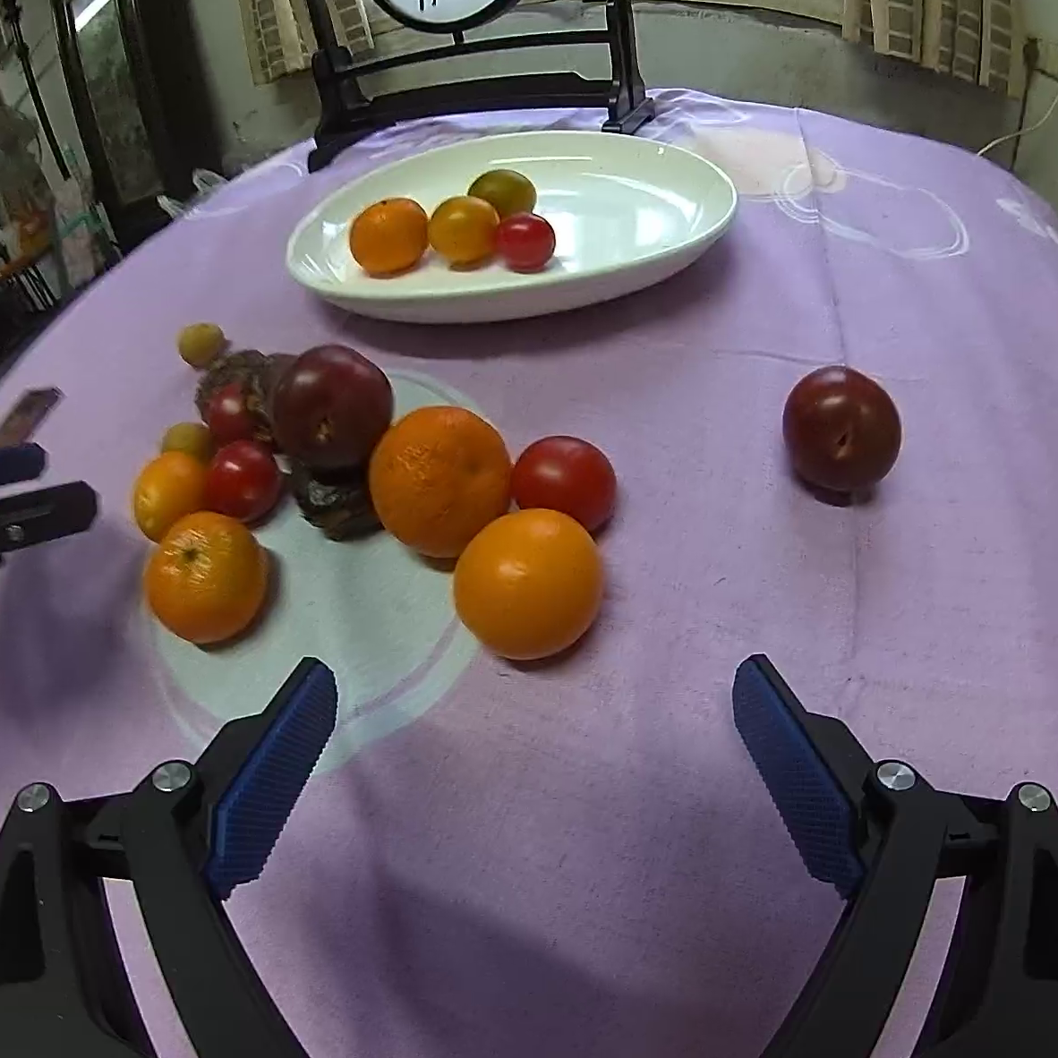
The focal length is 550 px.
**Question:** Does the orange at pixel x=531, y=575 measure wider than 2.5 cm across? (Y/N)
**Answer:** Y

**Question:** How far does the orange at pixel x=531, y=575 sit from the white oval plate at pixel x=635, y=208 in cm? Digits only.
**Answer:** 26.9

**Question:** Estimate the camera's range to the white oval plate at pixel x=635, y=208. Give it in cm. Digits only.
**Answer:** 29.6

**Question:** What distance is the orange at pixel x=531, y=575 from the camera at in cm? Digits only.
**Answer:** 12.7

